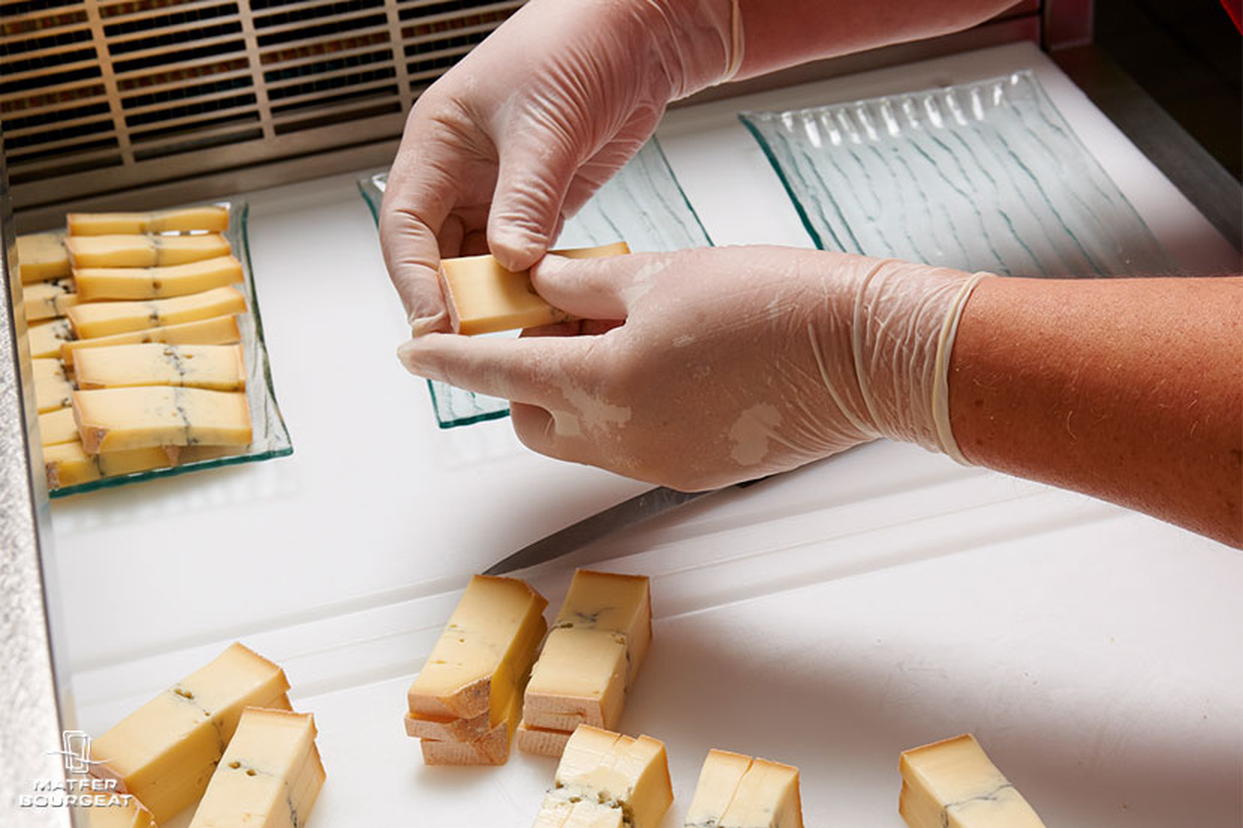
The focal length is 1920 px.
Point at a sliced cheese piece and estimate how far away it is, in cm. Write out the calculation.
Location: (186, 731)
Edge pixels: (123, 785), (268, 661)
Apparent size = sqrt((268 - 123)^2 + (785 - 661)^2) = 191 px
Physical size: about 6.3 cm
Distance = focal length * physical size / apparent size = 1920 * 6.3 / 191 = 63.3 cm
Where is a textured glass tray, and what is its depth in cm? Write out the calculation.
Location: (959, 183)
Edge pixels: (740, 117), (1171, 264)
Apparent size = sqrt((1171 - 740)^2 + (264 - 117)^2) = 455 px
Physical size: about 20.5 cm
Distance = focal length * physical size / apparent size = 1920 * 20.5 / 455 = 86.5 cm
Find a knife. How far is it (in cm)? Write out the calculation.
Location: (601, 526)
Edge pixels: (484, 571), (763, 478)
Apparent size = sqrt((763 - 484)^2 + (571 - 478)^2) = 294 px
Physical size: about 10.9 cm
Distance = focal length * physical size / apparent size = 1920 * 10.9 / 294 = 71.2 cm
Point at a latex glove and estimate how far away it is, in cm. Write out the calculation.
Location: (722, 360)
Edge pixels: (417, 373), (951, 346)
Apparent size = sqrt((951 - 417)^2 + (373 - 346)^2) = 535 px
Physical size: about 18.6 cm
Distance = focal length * physical size / apparent size = 1920 * 18.6 / 535 = 66.8 cm
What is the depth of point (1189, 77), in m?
1.061
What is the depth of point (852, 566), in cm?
70.1
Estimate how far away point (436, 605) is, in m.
0.702
